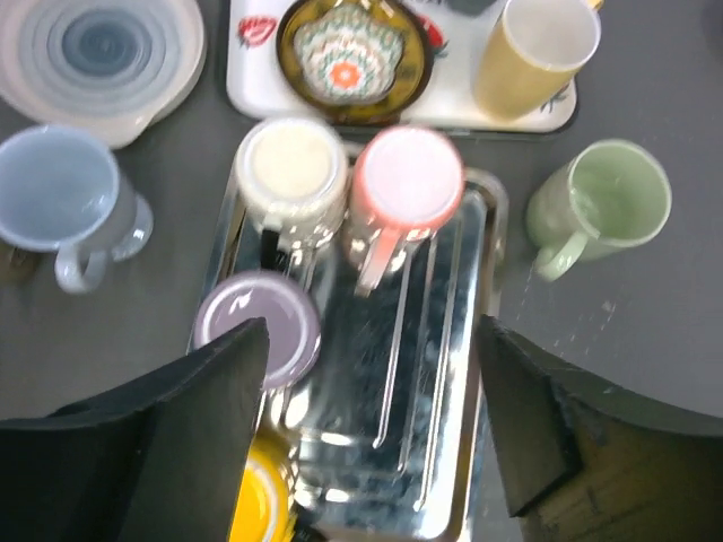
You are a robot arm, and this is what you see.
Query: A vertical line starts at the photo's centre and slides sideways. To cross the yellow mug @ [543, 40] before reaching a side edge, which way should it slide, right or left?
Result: Right.
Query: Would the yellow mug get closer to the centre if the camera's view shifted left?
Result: No.
